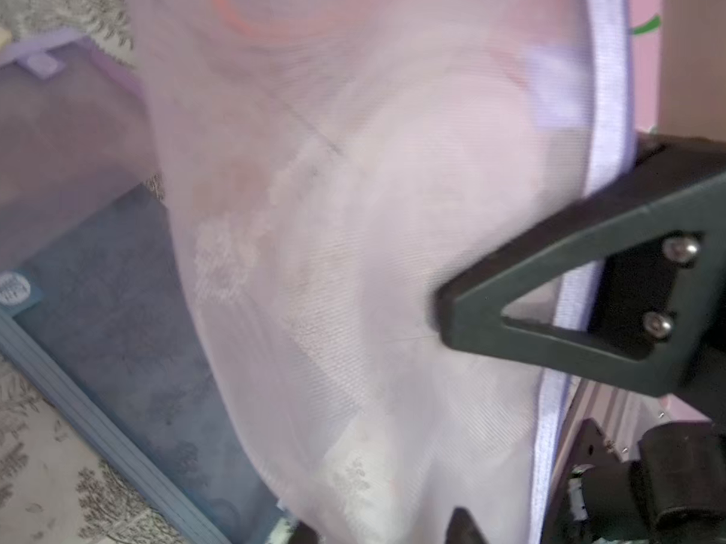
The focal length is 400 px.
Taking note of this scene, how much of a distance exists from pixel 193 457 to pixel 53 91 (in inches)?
9.62

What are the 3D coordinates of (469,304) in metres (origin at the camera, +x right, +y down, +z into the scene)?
(0.023, 0.007, 0.083)

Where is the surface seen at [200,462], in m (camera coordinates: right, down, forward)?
(-0.090, 0.101, 0.228)

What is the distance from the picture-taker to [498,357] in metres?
0.09

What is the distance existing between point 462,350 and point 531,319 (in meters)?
0.02

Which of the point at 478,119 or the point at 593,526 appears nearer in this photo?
the point at 478,119

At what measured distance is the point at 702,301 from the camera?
8.8 centimetres

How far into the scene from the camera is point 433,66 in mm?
83

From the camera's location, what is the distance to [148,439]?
221mm

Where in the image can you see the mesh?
[357,234]

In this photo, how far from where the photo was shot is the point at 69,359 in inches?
8.68

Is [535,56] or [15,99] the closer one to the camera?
[535,56]

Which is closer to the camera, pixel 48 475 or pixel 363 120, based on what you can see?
pixel 363 120

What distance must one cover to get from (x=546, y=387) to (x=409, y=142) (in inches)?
2.50

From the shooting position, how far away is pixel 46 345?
0.718 feet

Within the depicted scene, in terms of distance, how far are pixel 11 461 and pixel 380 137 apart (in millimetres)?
223

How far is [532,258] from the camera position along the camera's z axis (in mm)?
81

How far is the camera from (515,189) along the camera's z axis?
0.284 ft
